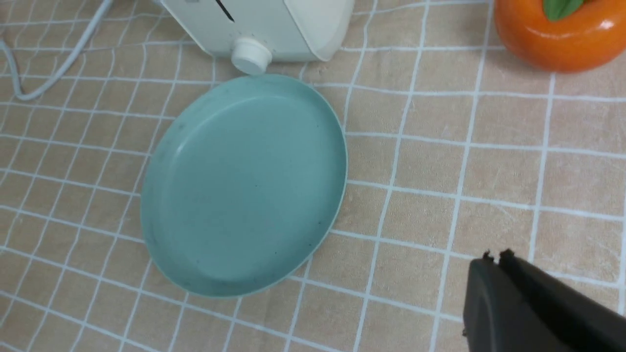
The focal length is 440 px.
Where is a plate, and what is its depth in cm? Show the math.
Pixel: (246, 175)
Edges: (182, 287), (306, 84)
Size in the image = √((306 - 182)² + (287 - 84)²) = 238 px
True size ≈ 19.0 cm
Distance = focal length × true size / size in the image = 440 × 19.0 / 238 = 35.1 cm
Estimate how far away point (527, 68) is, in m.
0.319
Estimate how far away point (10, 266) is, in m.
0.455
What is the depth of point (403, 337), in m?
0.287
